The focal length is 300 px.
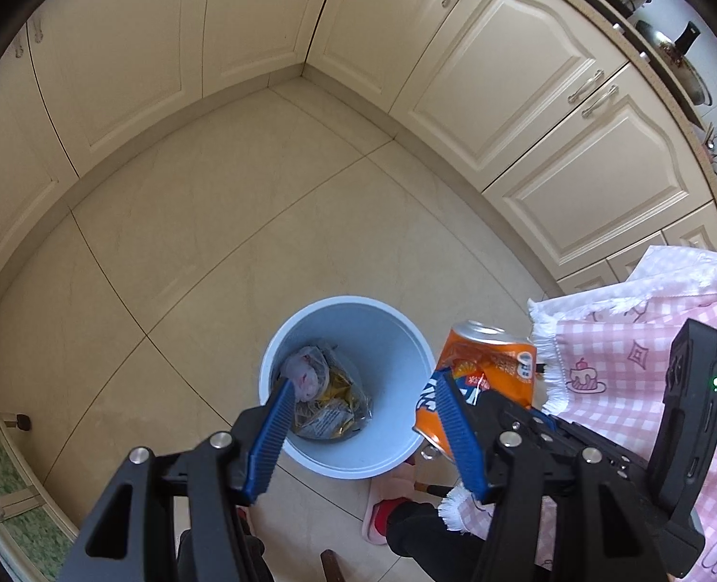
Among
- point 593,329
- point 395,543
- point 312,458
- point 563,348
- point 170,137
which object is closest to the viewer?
point 593,329

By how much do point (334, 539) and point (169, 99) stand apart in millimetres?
1175

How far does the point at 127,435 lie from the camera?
418mm

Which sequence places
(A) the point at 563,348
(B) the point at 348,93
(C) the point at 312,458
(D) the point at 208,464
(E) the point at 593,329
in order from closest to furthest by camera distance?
(D) the point at 208,464
(E) the point at 593,329
(A) the point at 563,348
(C) the point at 312,458
(B) the point at 348,93

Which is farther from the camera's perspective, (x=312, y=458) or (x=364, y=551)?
(x=364, y=551)

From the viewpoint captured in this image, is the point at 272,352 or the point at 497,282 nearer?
the point at 272,352

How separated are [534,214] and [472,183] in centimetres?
22.4

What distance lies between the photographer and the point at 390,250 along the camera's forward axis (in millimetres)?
774

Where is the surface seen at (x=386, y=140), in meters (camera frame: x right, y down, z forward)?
(0.093, -0.528, 0.934)

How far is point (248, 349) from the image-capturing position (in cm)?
57.5

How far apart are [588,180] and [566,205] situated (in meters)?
0.12

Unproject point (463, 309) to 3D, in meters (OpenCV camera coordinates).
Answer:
(0.291, 0.050, 0.787)

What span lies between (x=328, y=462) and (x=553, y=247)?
2.936 feet

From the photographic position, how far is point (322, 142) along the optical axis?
0.84 meters

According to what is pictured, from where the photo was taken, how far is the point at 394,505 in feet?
1.55

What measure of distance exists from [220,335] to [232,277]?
0.436ft

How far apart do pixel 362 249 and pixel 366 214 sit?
11.3cm

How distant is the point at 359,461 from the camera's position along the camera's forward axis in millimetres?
366

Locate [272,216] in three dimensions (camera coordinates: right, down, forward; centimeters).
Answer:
(-21.3, -18.7, 69.7)

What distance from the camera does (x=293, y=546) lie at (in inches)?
17.50

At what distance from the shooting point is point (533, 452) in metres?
0.06

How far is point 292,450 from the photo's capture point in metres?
0.31
